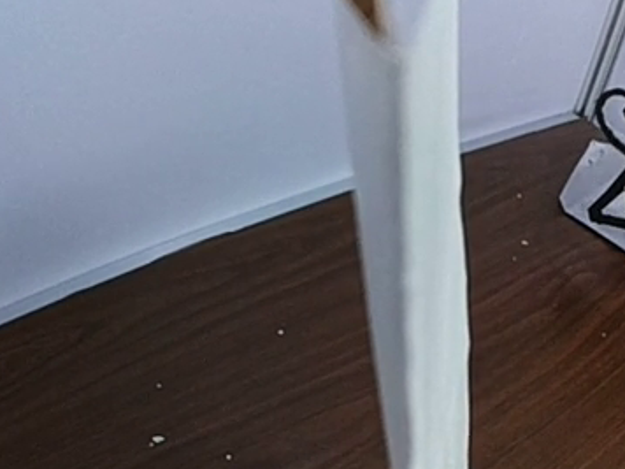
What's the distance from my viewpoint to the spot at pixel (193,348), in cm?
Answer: 47.3 cm or so.
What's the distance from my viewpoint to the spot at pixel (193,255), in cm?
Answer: 55.8 cm or so.
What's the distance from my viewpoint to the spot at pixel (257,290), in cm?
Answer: 52.5 cm or so.
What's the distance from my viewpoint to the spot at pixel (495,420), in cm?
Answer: 43.0 cm or so.
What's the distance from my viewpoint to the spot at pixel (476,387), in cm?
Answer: 45.3 cm or so.
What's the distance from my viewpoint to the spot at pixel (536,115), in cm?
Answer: 82.3 cm or so.
